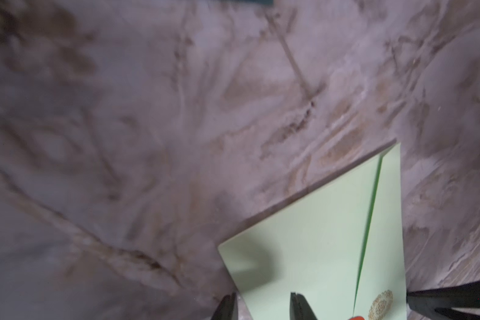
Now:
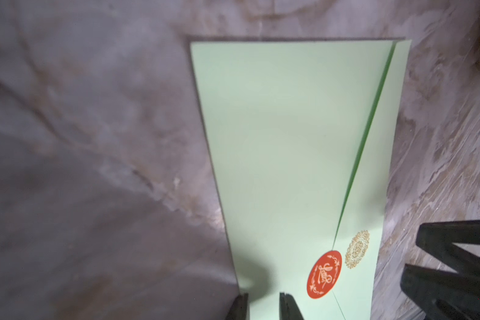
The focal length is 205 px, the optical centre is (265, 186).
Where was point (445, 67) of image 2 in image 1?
[458, 183]
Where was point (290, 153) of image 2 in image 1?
[315, 272]
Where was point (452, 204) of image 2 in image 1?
hidden
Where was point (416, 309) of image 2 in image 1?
out of view
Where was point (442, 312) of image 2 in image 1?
out of view
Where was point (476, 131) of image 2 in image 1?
out of view
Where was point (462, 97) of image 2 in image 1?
out of view
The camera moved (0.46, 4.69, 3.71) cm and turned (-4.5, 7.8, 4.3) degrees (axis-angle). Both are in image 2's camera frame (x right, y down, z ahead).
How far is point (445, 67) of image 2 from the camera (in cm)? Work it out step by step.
Match in image 1: (458, 183)
Lens distortion: small, but non-square pixels can throw off triangulation
Depth by eye ≈ 13.4 cm
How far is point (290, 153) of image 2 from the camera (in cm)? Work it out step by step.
Match in image 1: (315, 272)
Lens distortion: small, but non-square pixels can throw off triangulation
Depth by eye ≈ 8.5 cm
